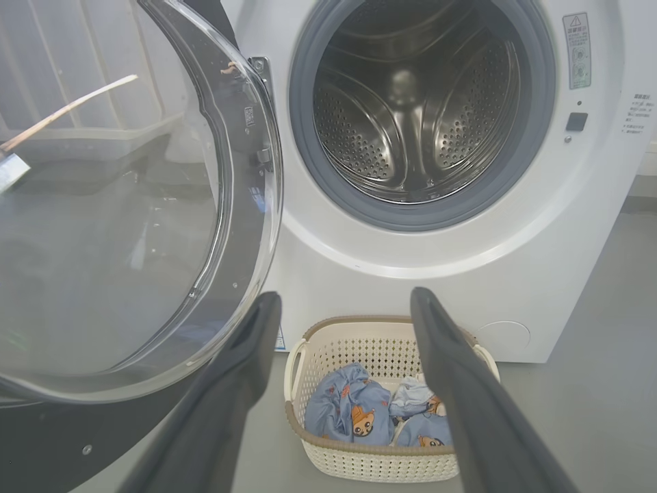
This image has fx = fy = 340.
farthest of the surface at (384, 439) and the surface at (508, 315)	surface at (508, 315)
